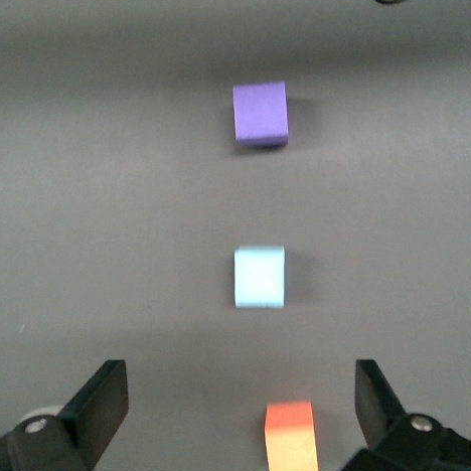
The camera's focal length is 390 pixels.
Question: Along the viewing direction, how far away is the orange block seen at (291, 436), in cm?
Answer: around 47.6 cm

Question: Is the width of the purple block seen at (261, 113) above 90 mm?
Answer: no

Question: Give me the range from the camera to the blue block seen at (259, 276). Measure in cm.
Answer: around 48.4 cm

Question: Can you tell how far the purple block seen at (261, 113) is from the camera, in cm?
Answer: around 45.6 cm

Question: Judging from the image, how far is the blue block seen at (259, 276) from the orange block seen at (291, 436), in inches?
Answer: around 7.9 in

